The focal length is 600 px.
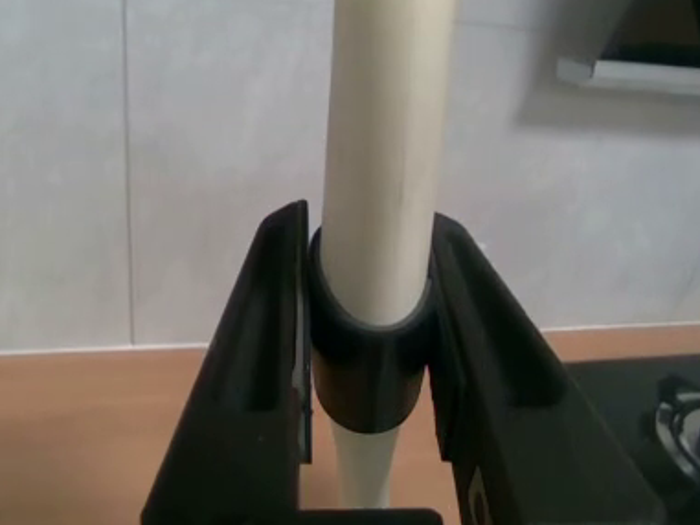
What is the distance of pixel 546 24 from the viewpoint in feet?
2.177

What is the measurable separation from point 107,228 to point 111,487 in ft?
0.881

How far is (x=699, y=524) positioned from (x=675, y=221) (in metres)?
0.444

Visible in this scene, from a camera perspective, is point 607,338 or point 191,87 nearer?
point 191,87

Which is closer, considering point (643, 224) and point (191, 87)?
point (191, 87)

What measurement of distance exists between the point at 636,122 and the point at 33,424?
30.61 inches

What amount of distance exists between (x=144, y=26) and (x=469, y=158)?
39.2 centimetres

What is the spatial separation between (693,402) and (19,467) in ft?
2.566

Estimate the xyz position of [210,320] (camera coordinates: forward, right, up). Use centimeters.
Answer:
(73.2, -17.3, -7.1)

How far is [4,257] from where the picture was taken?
62.0cm

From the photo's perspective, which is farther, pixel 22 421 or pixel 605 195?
pixel 605 195

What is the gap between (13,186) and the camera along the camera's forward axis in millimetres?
582

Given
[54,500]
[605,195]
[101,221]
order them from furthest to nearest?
[605,195]
[101,221]
[54,500]

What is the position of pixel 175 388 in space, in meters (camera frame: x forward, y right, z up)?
(0.644, -0.191, -0.136)

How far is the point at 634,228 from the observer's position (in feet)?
2.888

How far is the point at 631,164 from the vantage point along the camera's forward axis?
811 millimetres

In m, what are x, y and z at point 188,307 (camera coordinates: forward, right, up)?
(0.720, -0.198, -0.054)

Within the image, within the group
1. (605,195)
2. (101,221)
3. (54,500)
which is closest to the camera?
(54,500)

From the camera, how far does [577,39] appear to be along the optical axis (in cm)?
67.8

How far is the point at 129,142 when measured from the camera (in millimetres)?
594

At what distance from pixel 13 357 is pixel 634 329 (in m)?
0.889

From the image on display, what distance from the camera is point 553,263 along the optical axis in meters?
0.870

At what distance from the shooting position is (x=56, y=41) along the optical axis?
0.526m
